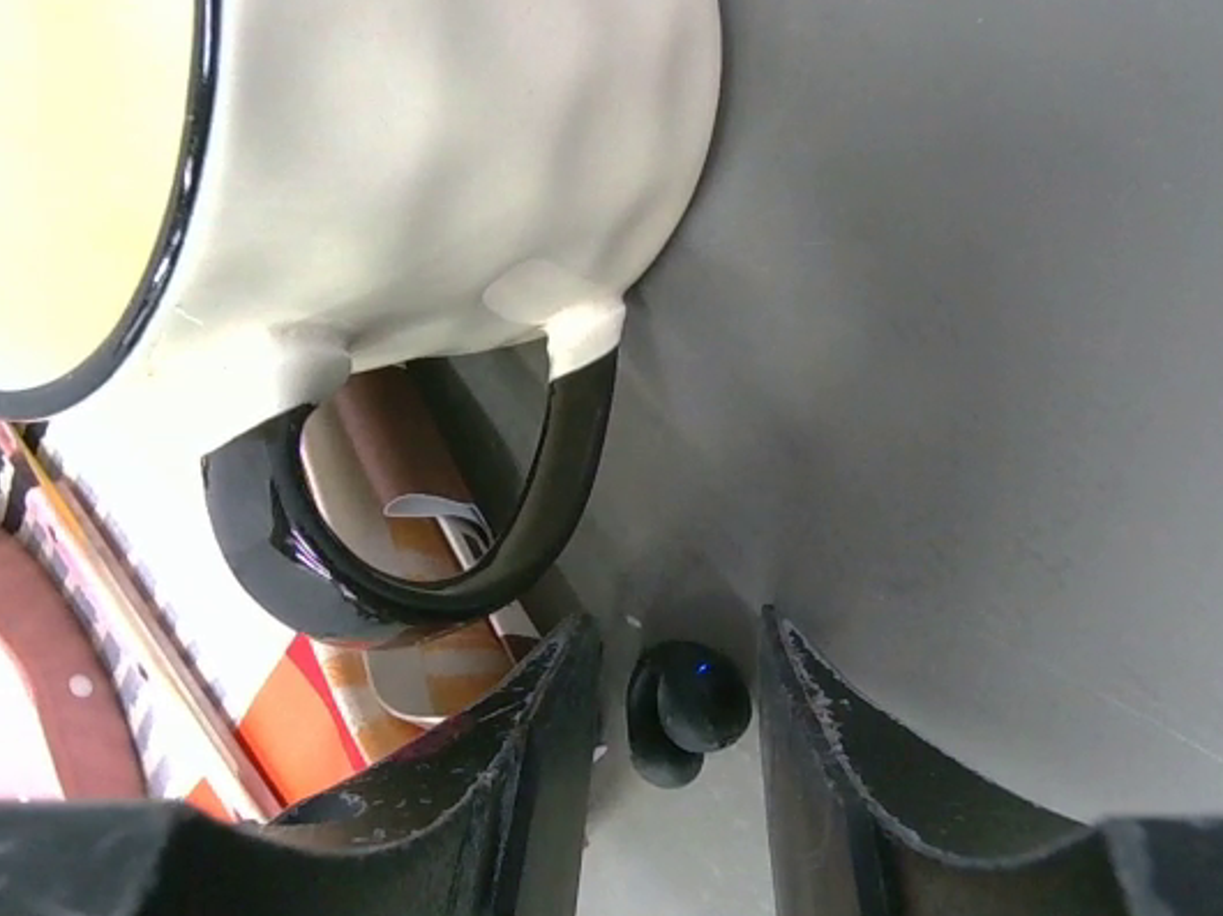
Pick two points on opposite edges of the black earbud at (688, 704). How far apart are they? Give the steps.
Physical size ≈ 2.5 cm
Endpoints: (688, 642), (688, 781)
Size in pixels = 781 - 642 = 139 px
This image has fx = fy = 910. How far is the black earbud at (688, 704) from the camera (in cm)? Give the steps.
Depth = focal length * physical size / size in pixels = 910 * 2.5 / 139 = 16.4 cm
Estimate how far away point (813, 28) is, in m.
0.128
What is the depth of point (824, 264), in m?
0.134
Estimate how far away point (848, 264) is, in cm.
13.3
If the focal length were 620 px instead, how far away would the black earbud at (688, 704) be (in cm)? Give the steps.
Depth = focal length * physical size / size in pixels = 620 * 2.5 / 139 = 11.2 cm
